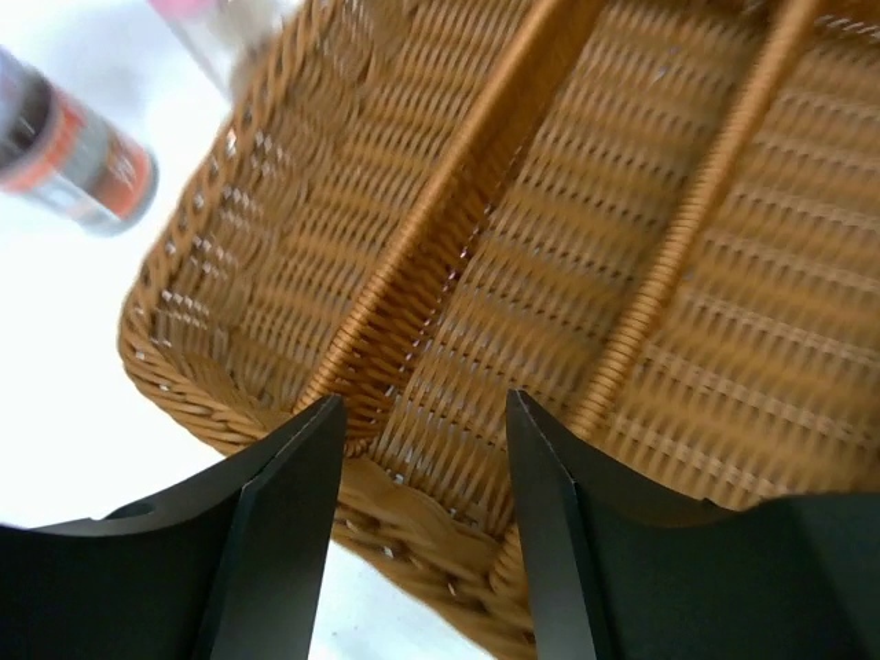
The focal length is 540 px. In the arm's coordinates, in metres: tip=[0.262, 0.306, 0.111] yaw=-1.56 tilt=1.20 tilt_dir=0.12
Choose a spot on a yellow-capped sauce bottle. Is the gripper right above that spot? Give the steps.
Yellow-capped sauce bottle: pixel (69, 161)
Where the gripper would land: (486, 438)
Gap right in the picture ≈ -0.197 m
Gap up in the picture ≈ 0.142 m
Picture right, in the arm's axes = (cos(yaw), sin(yaw)) = (cos(-1.56), sin(-1.56)) = (0.011, -1.000)
Picture up, in the arm's axes = (-sin(yaw), cos(yaw)) = (1.000, 0.011)
Move = gap right · picture right + gap up · picture up = -0.197 · (0.011, -1.000) + 0.142 · (1.000, 0.011) = (0.140, 0.199) m
Target = tip + move = (0.262, 0.306) + (0.140, 0.199) = (0.402, 0.505) m
Length of the move = √(0.140² + 0.199²) = 0.243 m
Lined up (within 0.02 m)? 0.243 ≥ 0.02, so no
